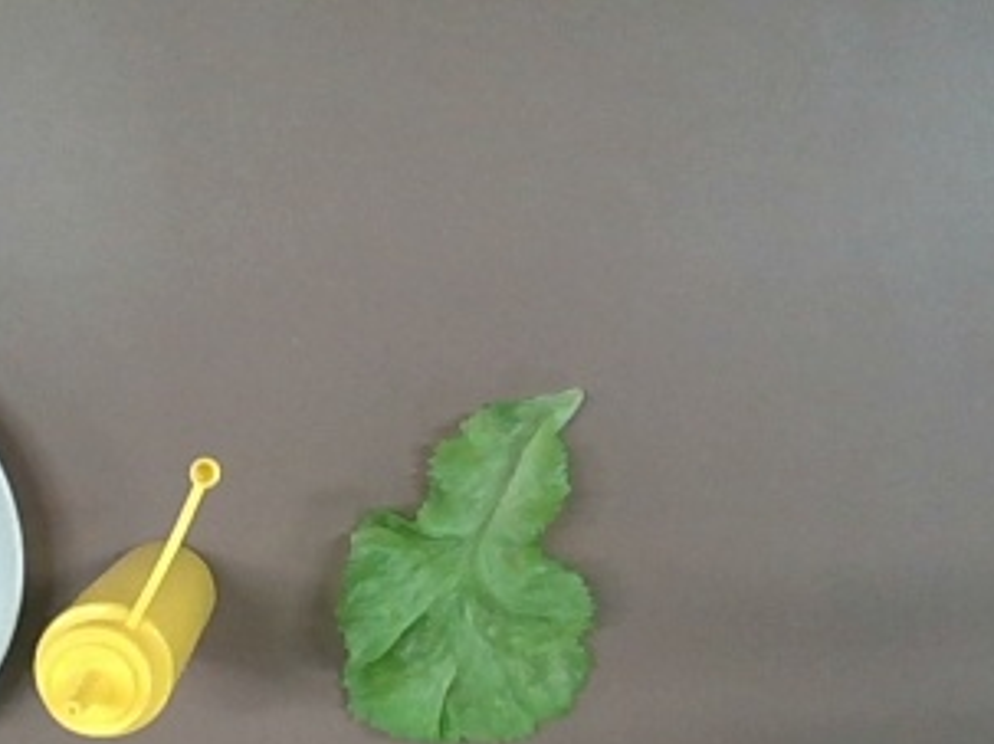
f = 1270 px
For the lettuce leaf at <477, 581>, the width is 9.7 cm.
Measured along its longest side, the lettuce leaf at <477, 581> is about 14.0 cm.
